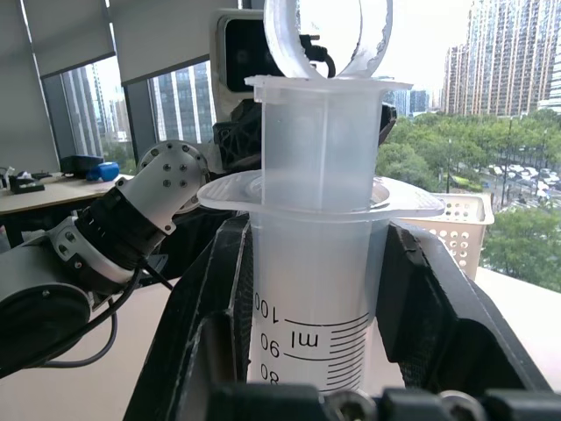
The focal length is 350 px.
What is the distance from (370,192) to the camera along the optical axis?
3.14 inches

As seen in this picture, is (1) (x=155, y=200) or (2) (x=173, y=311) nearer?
(2) (x=173, y=311)

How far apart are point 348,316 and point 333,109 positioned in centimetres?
4.9

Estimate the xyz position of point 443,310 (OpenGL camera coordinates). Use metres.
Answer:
(0.029, -0.018, -0.060)

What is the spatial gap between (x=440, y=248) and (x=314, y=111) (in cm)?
4.0

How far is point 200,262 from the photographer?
2.89 inches

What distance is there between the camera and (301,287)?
3.24 inches

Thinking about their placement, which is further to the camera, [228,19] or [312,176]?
[228,19]

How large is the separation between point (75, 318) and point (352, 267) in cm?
21.8

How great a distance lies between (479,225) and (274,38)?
45.7cm

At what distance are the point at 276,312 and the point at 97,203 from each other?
22.0cm

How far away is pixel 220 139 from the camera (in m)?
0.214

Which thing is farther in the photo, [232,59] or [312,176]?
[232,59]

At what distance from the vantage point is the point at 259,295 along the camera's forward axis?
90 mm

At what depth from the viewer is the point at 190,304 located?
0.202 feet

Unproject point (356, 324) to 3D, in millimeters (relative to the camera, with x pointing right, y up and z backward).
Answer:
(20, -29, -87)

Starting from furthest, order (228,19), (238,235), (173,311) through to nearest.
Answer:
(228,19) → (238,235) → (173,311)

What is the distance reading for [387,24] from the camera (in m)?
0.073

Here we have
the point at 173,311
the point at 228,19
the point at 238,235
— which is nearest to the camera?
the point at 173,311

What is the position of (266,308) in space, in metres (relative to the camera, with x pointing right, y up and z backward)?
(-0.002, -0.025, -0.089)

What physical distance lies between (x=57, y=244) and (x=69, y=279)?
0.026 m

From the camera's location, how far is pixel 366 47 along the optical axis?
0.076m

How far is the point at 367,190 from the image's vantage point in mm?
79
